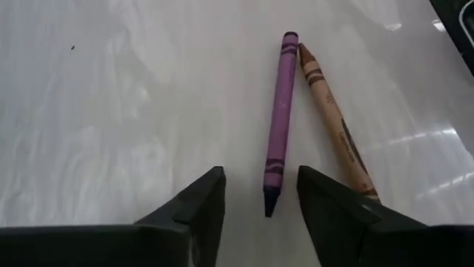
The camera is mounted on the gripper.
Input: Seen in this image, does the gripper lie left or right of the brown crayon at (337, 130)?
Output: Left.
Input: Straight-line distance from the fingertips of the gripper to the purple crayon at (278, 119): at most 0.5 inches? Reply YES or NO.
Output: NO.
